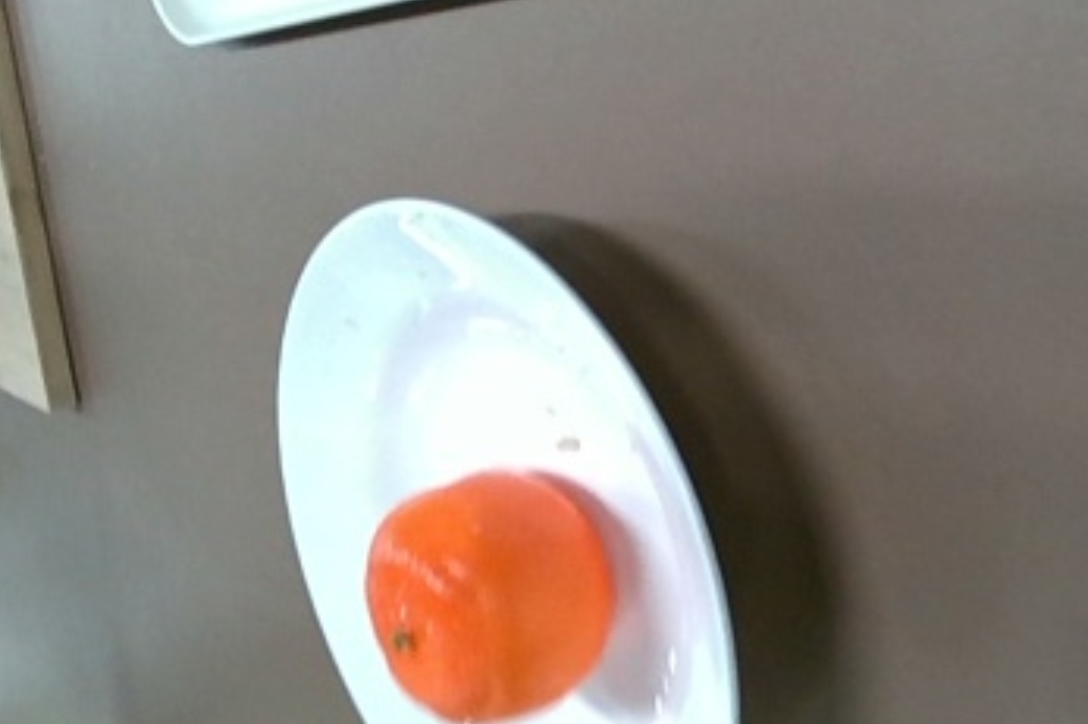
Input: Jaw opening for the orange at (490,571)? Round it.
Output: Approximately 7cm.
Input: camera to the plate at (440,362) distance pls
Round it.
Output: Approximately 40cm.
Input: What's the camera's distance to the orange at (490,571)? Round it.
Output: Approximately 33cm.
